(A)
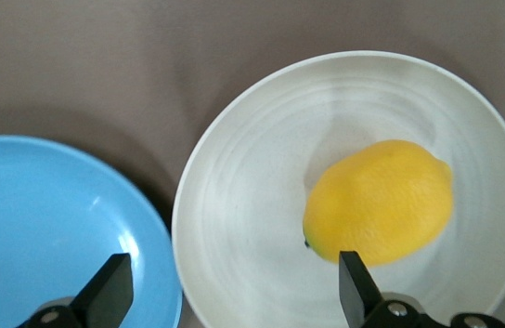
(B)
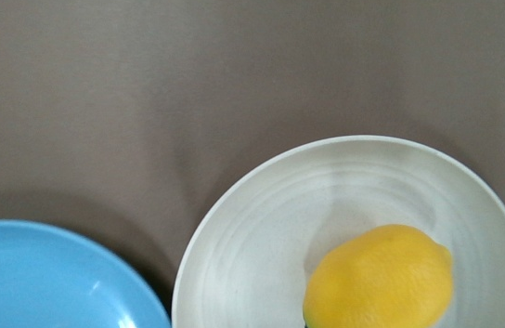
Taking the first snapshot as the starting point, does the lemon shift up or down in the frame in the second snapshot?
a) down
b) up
a) down
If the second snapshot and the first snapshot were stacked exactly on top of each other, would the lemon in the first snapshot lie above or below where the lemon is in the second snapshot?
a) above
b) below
a) above
